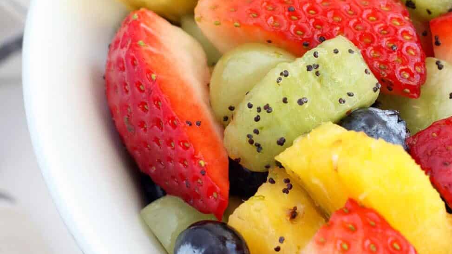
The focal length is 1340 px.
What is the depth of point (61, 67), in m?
0.241
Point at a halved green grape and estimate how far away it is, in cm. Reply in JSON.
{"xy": [437, 96], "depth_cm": 22.8}
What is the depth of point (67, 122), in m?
0.231
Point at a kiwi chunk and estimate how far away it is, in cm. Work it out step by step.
Position in the image: (298, 100)
Endpoints: (226, 149), (362, 57)
Apparent span = sqrt((362 - 226)^2 + (149 - 57)^2) = 164 px
Physical span ≈ 2.7 cm
Distance from the camera = focal length * physical span / apparent span = 1340 * 2.7 / 164 = 22.1 cm
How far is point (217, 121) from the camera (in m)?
0.233
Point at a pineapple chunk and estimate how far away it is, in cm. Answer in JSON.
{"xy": [383, 192], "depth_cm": 20.1}
